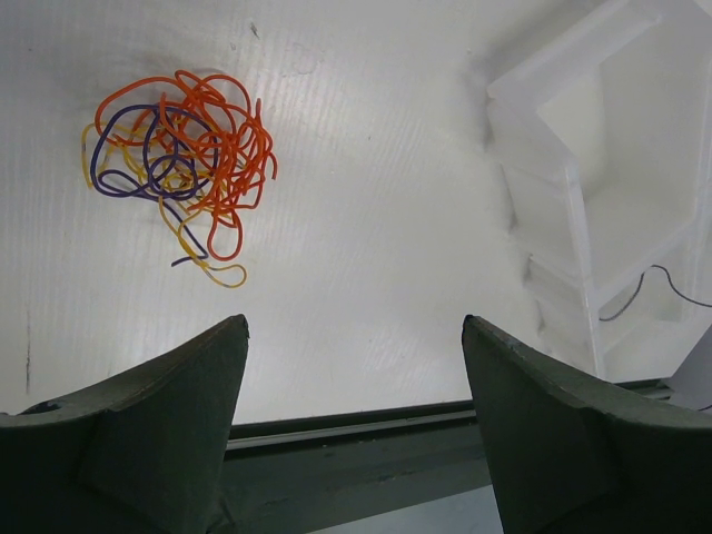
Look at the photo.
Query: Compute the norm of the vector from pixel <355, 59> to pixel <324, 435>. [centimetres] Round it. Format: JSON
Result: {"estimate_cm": 31}
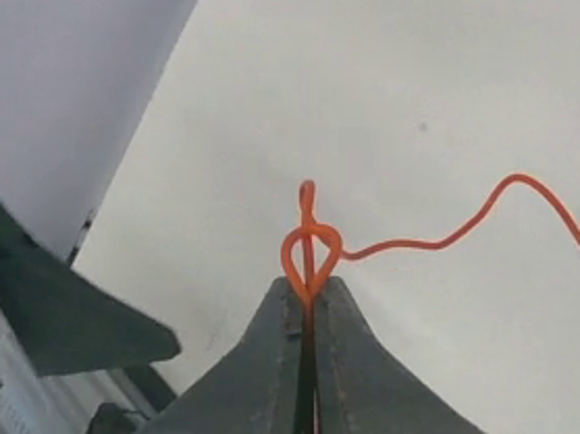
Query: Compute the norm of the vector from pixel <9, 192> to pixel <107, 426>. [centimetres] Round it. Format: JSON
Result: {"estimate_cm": 25}
